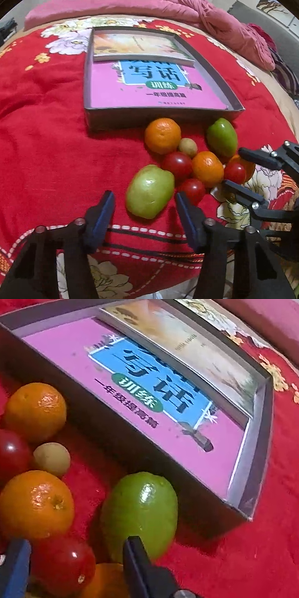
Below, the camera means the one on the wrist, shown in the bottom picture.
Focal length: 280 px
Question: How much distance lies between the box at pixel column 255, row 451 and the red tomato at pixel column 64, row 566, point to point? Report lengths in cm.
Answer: Around 20.6 centimeters.

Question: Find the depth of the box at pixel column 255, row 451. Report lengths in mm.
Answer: Somewhere near 249 millimeters.

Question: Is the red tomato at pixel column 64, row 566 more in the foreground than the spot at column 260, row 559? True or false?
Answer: true

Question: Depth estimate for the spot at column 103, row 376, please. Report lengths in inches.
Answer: I'd estimate 9.0 inches.

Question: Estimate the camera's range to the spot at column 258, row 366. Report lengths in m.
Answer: Somewhere near 0.389 meters.

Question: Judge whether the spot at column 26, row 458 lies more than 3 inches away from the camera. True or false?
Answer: true

